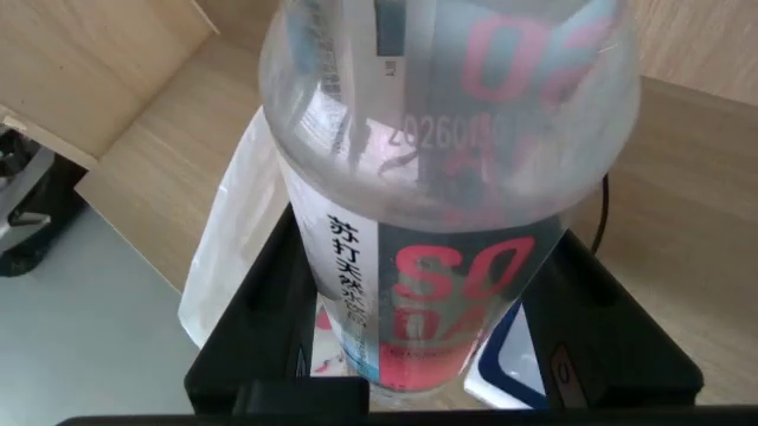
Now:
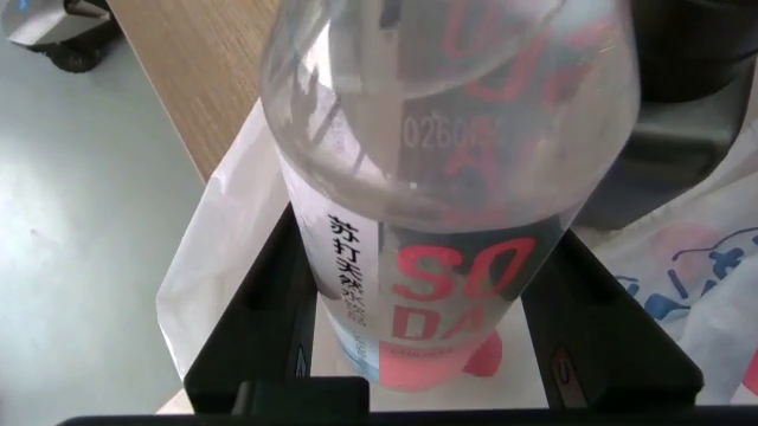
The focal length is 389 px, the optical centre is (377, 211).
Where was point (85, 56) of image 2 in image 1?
[27, 258]
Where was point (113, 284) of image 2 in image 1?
out of view
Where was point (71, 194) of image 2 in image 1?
[20, 394]
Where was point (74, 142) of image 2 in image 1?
[19, 341]
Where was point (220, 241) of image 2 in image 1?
[200, 284]
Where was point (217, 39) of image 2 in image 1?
[172, 213]
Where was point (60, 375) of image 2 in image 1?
out of view
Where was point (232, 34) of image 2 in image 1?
[181, 208]
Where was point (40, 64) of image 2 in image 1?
out of view
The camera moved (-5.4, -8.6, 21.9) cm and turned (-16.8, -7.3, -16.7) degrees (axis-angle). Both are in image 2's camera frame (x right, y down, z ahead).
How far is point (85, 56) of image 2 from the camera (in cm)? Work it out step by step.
In image 1: (27, 258)
Lens distortion: small
Without the rotation = (27, 258) rotated by (16.8, 7.3, 16.7) degrees = (112, 55)
Parallax in x = 112 - 85 = 27 px
Pixels from centre = 112 - 377 = -265 px
Depth = (focal length * move right - pixels from centre * move ahead) / parallax = (389 * (-5.4) - (-265) * 21.9) / 27 = (-2100.6 - (-5803.5)) / 27 = 3702.9 / 27 = 137.1 cm
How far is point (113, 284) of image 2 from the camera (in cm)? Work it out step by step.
In image 1: out of view, so can't triangulate
Depth by eye: about 121.0 cm
